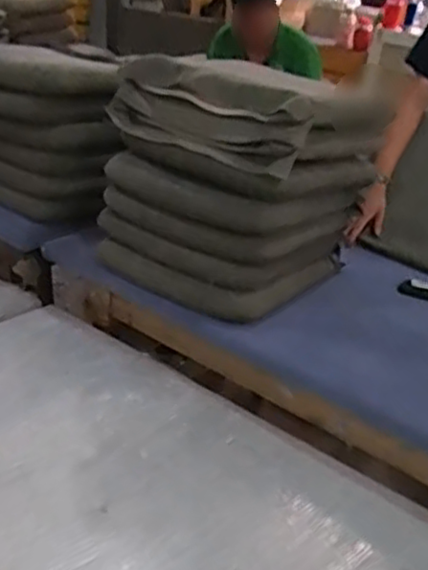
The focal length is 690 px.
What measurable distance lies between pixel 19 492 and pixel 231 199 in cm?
66.8

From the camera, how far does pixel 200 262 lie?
142.4cm

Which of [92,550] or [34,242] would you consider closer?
[92,550]

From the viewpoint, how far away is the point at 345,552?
105.9 centimetres

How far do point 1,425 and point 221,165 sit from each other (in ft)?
2.119

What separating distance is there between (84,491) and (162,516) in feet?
0.458

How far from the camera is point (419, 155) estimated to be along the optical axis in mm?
1901

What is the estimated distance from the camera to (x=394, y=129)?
6.264ft

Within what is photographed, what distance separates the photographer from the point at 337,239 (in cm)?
166.6

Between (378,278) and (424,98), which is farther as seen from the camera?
(424,98)

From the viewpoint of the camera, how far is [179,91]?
138.4 cm

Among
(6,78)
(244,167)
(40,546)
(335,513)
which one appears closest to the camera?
(40,546)

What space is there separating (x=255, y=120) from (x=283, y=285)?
34.7 centimetres

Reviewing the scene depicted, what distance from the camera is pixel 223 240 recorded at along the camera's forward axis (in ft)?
4.569

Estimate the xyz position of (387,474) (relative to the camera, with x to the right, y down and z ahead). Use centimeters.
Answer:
(40.2, 44.2, 160.0)

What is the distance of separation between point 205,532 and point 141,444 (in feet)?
0.773

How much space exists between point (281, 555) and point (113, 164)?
896mm

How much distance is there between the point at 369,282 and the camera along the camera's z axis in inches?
64.85

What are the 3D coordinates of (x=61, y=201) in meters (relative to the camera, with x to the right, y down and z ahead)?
(-0.379, -0.206, 1.707)

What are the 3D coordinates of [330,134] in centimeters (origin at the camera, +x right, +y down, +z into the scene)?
(21.5, -27.7, 132.9)

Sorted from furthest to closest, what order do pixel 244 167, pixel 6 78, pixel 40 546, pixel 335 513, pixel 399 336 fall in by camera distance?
pixel 6 78, pixel 399 336, pixel 244 167, pixel 335 513, pixel 40 546

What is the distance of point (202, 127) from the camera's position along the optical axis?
1.373 meters

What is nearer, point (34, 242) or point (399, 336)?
point (399, 336)
